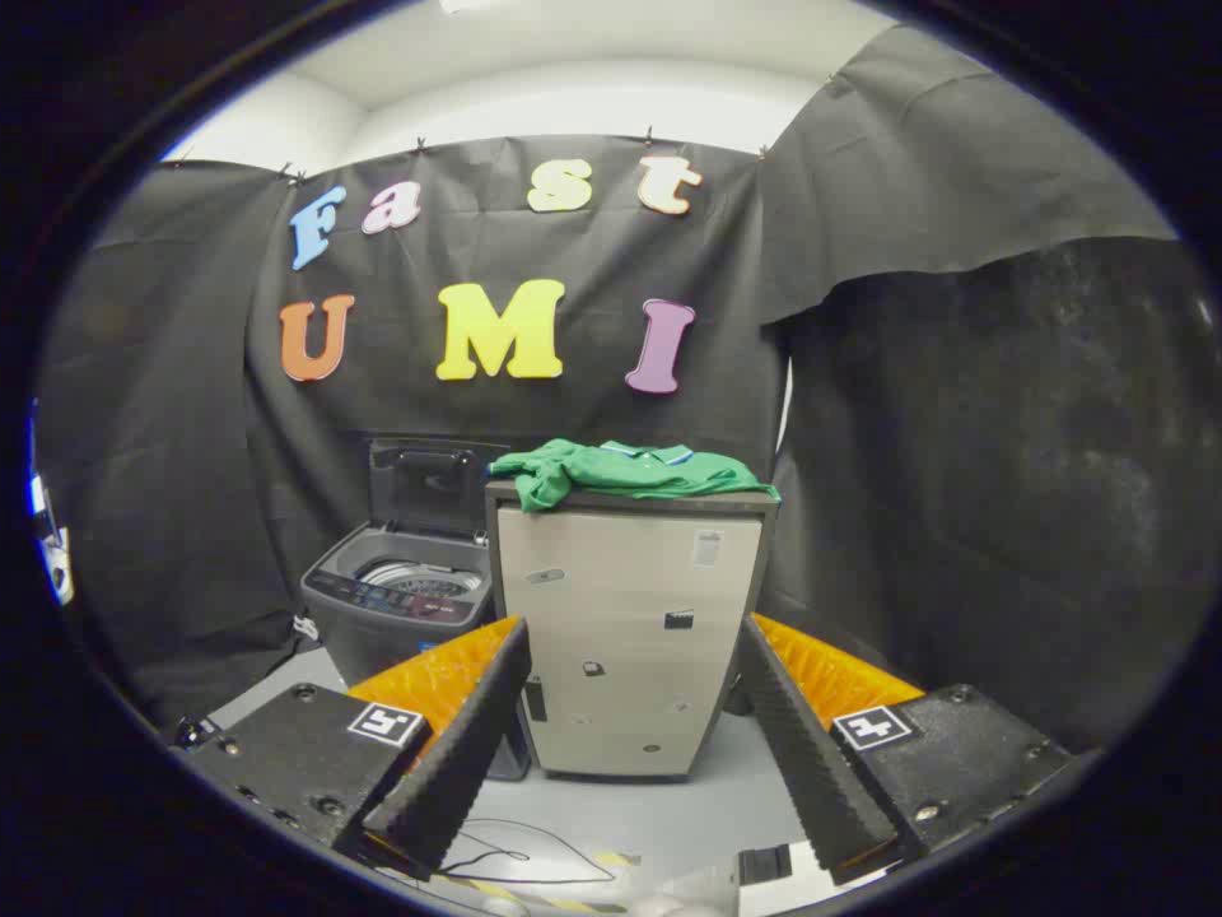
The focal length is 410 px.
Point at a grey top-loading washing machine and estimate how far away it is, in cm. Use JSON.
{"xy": [397, 611], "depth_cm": 53.3}
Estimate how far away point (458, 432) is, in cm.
106.6
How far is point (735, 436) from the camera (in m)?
1.089
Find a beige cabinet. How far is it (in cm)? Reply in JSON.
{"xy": [626, 638], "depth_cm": 57.7}
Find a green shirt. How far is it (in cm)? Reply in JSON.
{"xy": [633, 473], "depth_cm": 54.2}
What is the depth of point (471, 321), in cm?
98.5
